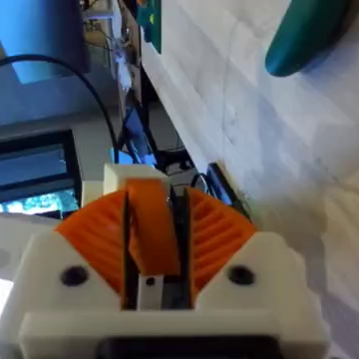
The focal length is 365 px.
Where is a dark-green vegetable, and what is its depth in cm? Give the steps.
Position in the image: (316, 36)
Opposite edges: (280, 23), (329, 46)
Size in pixels = sqrt((329 - 280)**2 + (46 - 23)**2) = 54 px
Real size ~ 3.7 cm
Depth = focal length * real size / size in pixels = 365 * 3.7 / 54 = 25.0 cm
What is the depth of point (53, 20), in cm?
151.5
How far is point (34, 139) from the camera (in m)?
3.843
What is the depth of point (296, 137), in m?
0.308
